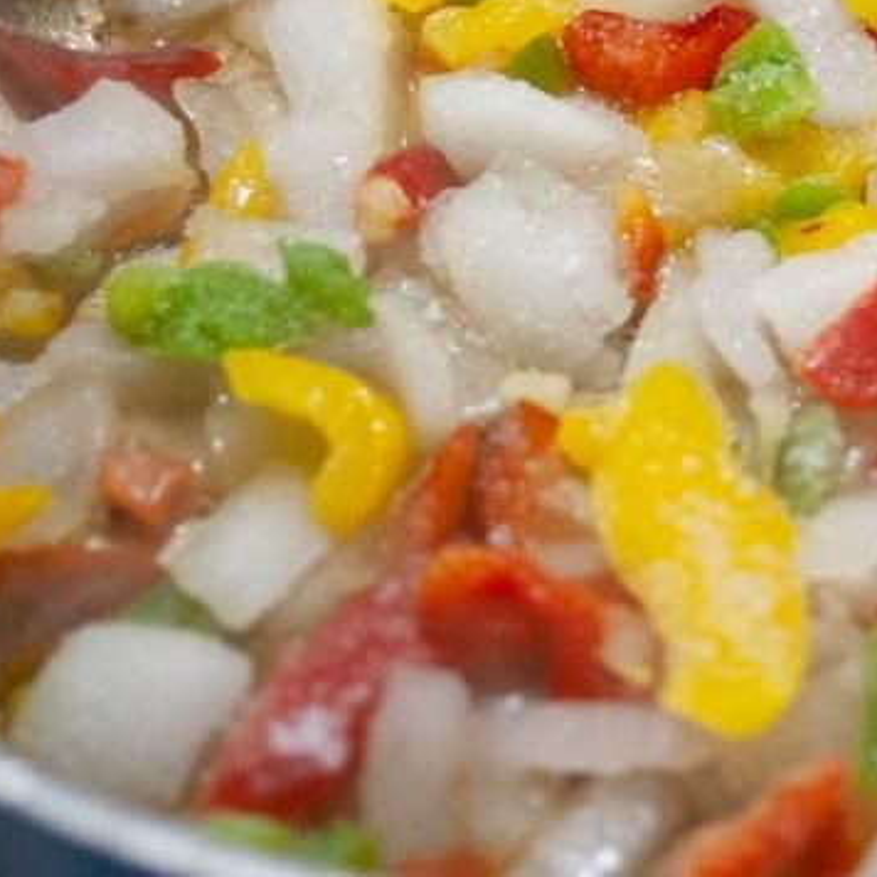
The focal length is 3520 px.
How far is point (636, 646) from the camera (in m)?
0.339
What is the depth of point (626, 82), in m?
0.400
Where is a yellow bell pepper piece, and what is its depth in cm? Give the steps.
Location: (698, 550)
Opposite edges: (631, 383), (767, 727)
Apparent span = sqrt((767 - 631)^2 + (727 - 383)^2) = 370 px
True span ≈ 3.6 cm
Depth = focal length * true span / apparent span = 3520 * 3.6 / 370 = 34.2 cm
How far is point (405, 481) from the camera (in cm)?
35.9
